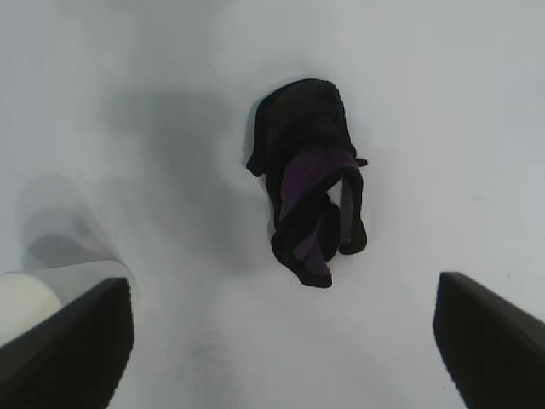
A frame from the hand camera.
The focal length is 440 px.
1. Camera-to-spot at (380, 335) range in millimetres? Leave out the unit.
297
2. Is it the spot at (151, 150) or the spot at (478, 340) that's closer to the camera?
spot at (478, 340)
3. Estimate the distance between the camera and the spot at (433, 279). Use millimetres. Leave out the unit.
288
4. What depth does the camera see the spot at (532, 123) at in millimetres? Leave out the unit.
275
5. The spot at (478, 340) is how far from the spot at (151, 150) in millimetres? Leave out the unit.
306
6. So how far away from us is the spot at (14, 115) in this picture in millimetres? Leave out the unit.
385
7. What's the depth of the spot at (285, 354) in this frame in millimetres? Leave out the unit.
316
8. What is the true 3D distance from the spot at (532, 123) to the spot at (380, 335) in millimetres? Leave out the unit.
167
